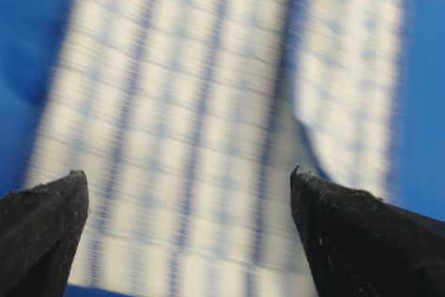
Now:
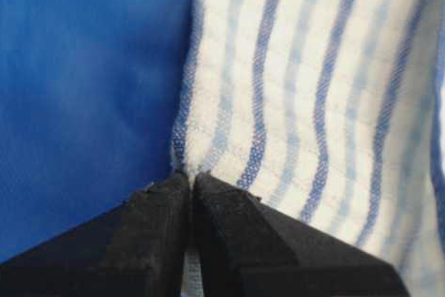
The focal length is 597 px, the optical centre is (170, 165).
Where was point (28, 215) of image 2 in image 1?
out of view
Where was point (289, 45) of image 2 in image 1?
[182, 15]
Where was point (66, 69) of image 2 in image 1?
out of view
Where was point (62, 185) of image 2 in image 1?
out of view
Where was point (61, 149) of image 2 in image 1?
out of view
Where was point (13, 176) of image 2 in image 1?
out of view
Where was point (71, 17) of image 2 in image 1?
out of view
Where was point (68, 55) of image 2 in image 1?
out of view
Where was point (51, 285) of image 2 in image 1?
on the gripper
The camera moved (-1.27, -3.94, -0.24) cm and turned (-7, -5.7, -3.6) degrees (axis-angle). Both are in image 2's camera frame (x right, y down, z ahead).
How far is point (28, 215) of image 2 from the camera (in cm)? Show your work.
Same point in image 1: out of view, so can't triangulate
Depth ≈ 21.0 cm
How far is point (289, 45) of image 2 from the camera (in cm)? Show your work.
Same point in image 1: (182, 15)
Lens distortion: small
With the camera's turn undone = (182, 15) rotated by (7, 5.7, 3.6) degrees = (256, -64)
Parallax in y = -64 - 45 = -109 px
Pixels from centre = -64 - 165 = -229 px
Depth = (focal length × move down - pixels from centre × move ahead) / parallax = (597 × (-3.94) - (-229) × (-0.24)) / (-109) = (-2352.18 - 54.96) / (-109) = -2407.14 / (-109) = 22.1 cm
